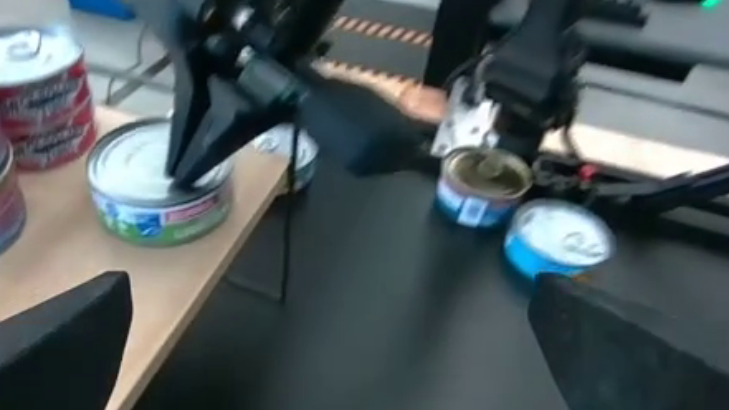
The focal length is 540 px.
Which way would you flick the blue-sided can @ column 557, row 238, right or left from the camera's view, to widen its gap to the pink-labelled can @ column 47, row 147?
Answer: Right.
Which direction, right or left, would the pink-labelled can @ column 47, row 147 need to go to end up on the other side of the blue-sided can @ column 557, row 238 as seen by the camera?
Answer: Right.
If the photo is cropped starting at the upper edge, would the pink-labelled can @ column 47, row 147 be removed before the blue-sided can @ column 557, row 238?
Answer: Yes.
